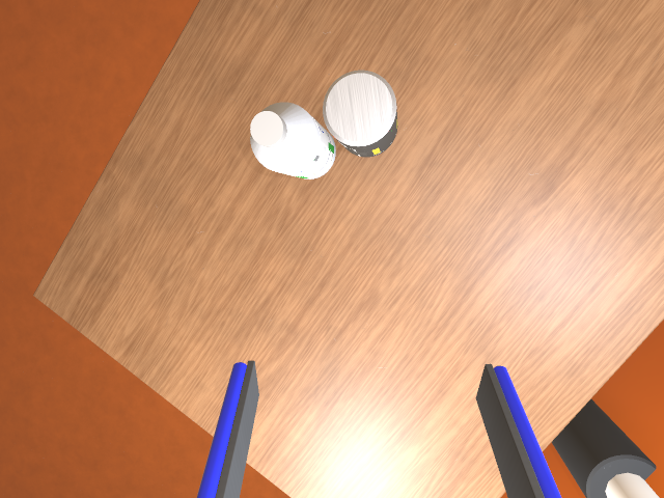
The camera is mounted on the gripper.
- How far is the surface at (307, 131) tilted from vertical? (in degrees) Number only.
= 32
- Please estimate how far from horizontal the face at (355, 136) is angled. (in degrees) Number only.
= 2
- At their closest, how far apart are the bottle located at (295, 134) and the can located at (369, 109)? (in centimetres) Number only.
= 0.8
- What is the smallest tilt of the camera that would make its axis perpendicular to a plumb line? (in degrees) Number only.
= 79
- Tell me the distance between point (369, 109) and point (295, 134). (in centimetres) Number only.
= 8.1
